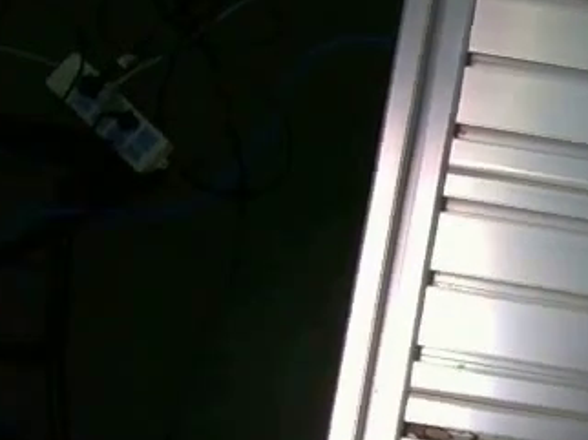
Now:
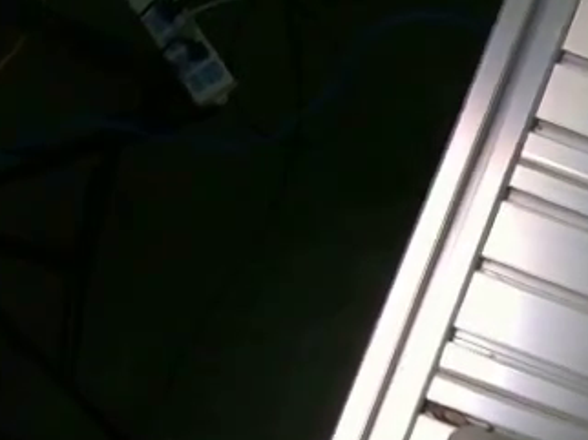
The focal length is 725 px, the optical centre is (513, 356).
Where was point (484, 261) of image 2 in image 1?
[435, 275]
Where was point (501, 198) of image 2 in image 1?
[438, 209]
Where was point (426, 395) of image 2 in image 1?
[404, 417]
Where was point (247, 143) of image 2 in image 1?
[196, 202]
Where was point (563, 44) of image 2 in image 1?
[469, 46]
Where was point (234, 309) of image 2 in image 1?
[216, 368]
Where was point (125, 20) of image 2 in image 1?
[50, 105]
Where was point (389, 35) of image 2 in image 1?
[314, 68]
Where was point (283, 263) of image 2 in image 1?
[256, 313]
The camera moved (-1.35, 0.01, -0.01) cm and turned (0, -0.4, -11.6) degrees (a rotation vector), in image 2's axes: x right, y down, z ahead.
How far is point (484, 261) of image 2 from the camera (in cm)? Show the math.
Match in image 1: (435, 275)
Lens distortion: small
Corrected for the turn = (435, 275) rotated by (0, 0.4, 11.6) degrees = (458, 262)
Shift in x = 458 - 484 = -26 px
Pixels from centre = 458 - 513 = -55 px
Depth = (focal length × move right - pixels from centre × move ahead) / shift = (725 × (-1.35) - (-55) × (-0.01)) / (-26) = (-978.75 - 0.55) / (-26) = -979.3 / (-26) = 37.7 cm
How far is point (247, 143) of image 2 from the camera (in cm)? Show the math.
Match in image 1: (196, 202)
Lens distortion: small
Corrected for the turn = (196, 202) rotated by (0, 0.4, 11.6) degrees = (239, 143)
Shift in x = 239 - 247 = -8 px, too small to triangulate
Depth by eye ≈ 122.2 cm
